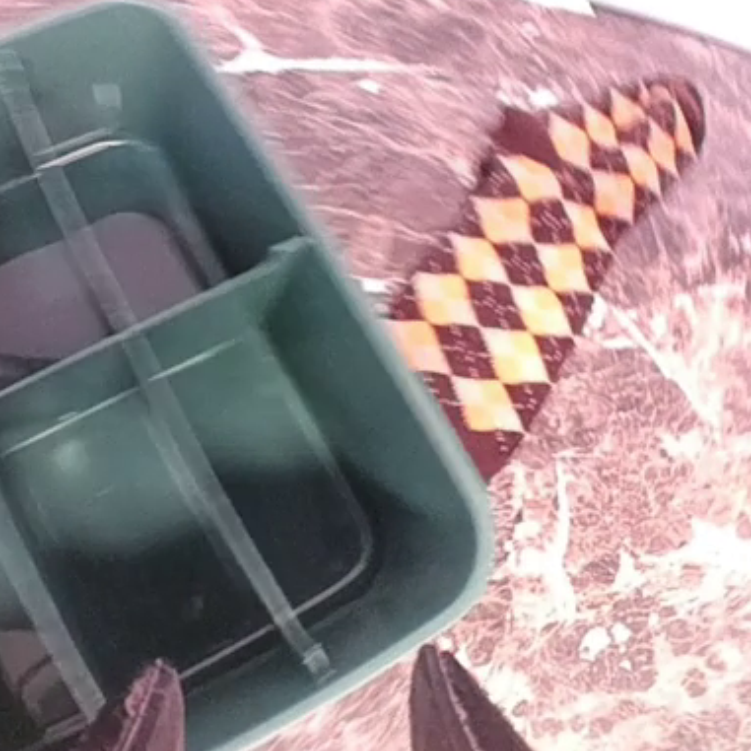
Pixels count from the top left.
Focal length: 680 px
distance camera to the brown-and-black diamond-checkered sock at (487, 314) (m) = 0.290
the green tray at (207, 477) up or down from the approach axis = down
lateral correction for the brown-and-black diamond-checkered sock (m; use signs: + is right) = 0.089
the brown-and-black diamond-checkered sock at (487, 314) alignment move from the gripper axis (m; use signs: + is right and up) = [0.089, -0.028]
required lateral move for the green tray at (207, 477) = left
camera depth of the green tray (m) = 0.193
